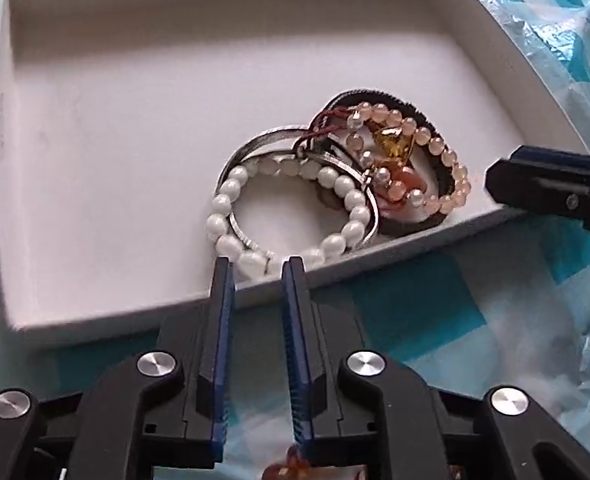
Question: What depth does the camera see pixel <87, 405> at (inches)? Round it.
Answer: about 3 in

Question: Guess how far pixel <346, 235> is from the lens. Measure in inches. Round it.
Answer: about 7 in

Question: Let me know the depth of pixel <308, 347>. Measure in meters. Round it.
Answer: about 0.09 m

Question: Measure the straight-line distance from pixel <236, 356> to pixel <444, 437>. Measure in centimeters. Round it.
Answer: about 10 cm

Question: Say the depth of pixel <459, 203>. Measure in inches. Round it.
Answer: about 8 in

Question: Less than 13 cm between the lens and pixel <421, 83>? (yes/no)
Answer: no

